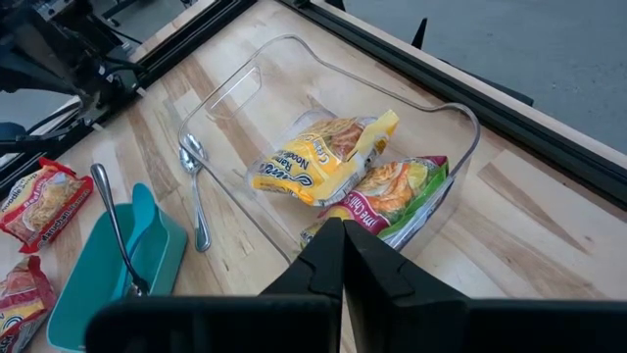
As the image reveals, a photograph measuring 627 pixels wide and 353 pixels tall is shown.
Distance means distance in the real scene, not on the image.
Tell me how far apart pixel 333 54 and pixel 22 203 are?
0.521 metres

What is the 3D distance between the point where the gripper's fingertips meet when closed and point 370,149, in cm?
17.5

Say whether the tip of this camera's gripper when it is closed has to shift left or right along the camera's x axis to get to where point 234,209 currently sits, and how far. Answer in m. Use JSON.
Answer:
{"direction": "left", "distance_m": 0.108}

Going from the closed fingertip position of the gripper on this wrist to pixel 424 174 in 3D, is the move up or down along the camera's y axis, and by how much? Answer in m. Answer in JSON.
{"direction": "up", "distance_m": 0.021}

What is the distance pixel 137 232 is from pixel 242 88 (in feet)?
0.866

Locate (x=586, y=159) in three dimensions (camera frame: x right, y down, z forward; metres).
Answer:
(0.233, -0.015, 0.268)

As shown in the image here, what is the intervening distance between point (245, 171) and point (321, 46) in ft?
0.754

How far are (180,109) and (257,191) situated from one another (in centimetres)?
25.6

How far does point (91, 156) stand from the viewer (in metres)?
0.572

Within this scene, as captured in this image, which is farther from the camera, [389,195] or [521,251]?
[521,251]

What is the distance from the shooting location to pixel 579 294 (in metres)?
0.235

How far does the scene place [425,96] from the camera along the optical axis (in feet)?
1.223

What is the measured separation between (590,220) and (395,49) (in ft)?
0.905

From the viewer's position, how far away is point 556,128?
11.41 inches

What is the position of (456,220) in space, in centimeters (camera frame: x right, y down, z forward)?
(13.2, 3.9, 29.3)

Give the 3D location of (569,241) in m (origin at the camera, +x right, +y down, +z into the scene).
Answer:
(0.206, 0.051, 0.253)

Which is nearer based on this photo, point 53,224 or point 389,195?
point 389,195

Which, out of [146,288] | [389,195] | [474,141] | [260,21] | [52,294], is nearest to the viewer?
[389,195]

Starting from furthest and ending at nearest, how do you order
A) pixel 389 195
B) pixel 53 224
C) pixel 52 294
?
pixel 53 224, pixel 52 294, pixel 389 195

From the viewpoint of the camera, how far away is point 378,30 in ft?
1.496

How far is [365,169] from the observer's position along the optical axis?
276 millimetres

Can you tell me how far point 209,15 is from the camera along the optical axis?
64.5 centimetres

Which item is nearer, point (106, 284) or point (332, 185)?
point (332, 185)

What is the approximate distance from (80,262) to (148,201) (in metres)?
0.110

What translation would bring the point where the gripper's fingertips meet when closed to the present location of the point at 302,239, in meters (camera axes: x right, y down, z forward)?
(-0.021, 0.038, 0.182)

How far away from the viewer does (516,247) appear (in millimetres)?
264

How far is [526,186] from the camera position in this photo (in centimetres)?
28.5
